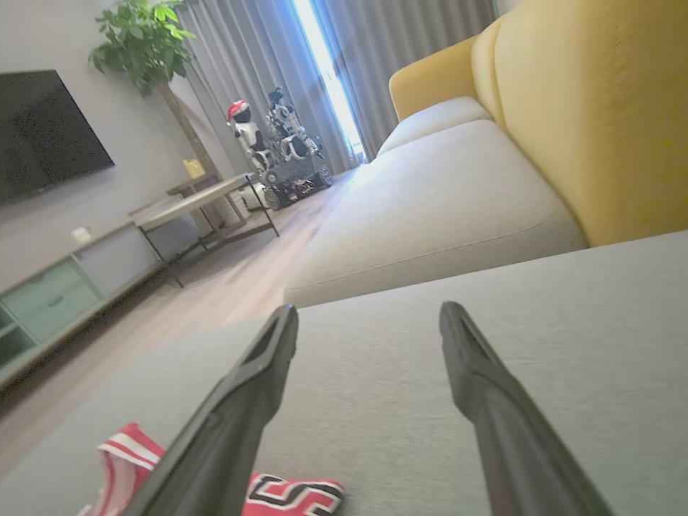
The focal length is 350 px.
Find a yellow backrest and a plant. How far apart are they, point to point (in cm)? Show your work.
Yellow backrest: pixel (658, 94), depth: about 37.9 cm
Plant: pixel (145, 52), depth: about 280.8 cm
Gap across the image: about 271.2 cm
Depth gap = 280.8 - 37.9 = 242.9 cm
Total distance = sqrt(gap across the image^2 + depth gap^2) = sqrt(271.2^2 + 242.9^2) = 364.1 cm
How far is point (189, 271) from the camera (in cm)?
261.3
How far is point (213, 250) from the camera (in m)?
2.74
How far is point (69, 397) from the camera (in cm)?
150.5
